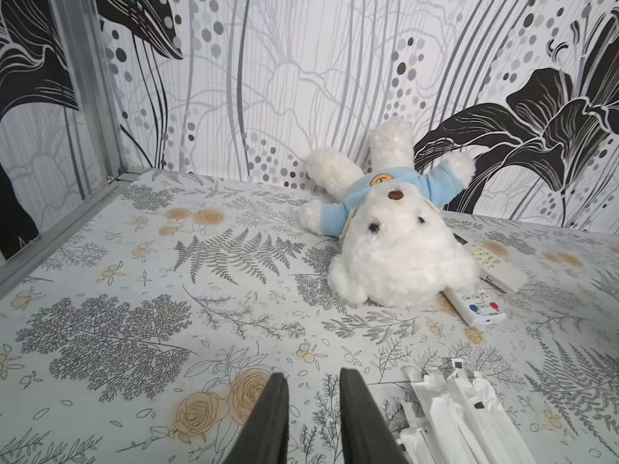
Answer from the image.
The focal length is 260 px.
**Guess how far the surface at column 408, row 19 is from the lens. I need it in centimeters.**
Looks like 39.2 centimeters.

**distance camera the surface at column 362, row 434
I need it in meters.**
0.064 meters, roughly.

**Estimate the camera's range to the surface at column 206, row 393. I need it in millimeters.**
About 193 millimeters.

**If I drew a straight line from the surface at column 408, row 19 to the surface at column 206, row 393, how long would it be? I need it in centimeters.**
Around 50.7 centimeters.

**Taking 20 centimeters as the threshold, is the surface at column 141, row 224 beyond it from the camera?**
Yes

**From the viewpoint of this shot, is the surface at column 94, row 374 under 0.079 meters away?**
No

